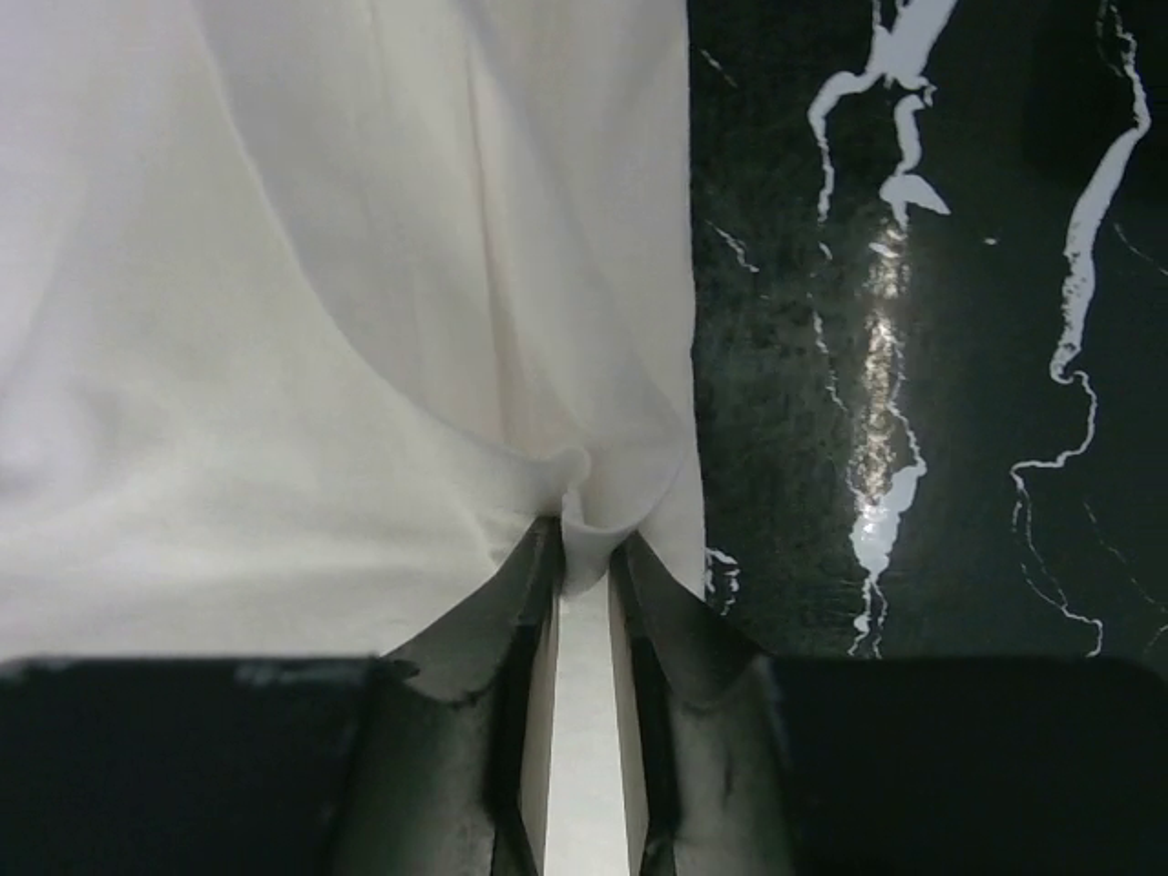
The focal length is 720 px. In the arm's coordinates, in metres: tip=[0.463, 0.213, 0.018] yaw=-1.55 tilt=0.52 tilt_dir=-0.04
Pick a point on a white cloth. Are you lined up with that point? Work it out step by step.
White cloth: pixel (347, 287)
Spot straight below the gripper: (582, 525)
Gap right in the picture: about -0.045 m
Gap up in the picture: about 0.051 m
Picture right, in the arm's axes = (cos(yaw), sin(yaw)) = (cos(-1.55), sin(-1.55)) = (0.021, -1.000)
Picture up, in the arm's axes = (-sin(yaw), cos(yaw)) = (1.000, 0.021)
Move = gap right * picture right + gap up * picture up = -0.045 * (0.021, -1.000) + 0.051 * (1.000, 0.021) = (0.050, 0.046) m
Target = tip + move = (0.463, 0.213) + (0.050, 0.046) = (0.513, 0.259) m
Distance to move = sqrt(0.050^2 + 0.046^2) = 0.068 m
Lined up (within 0.02 m)? 0.068 >= 0.02, so no
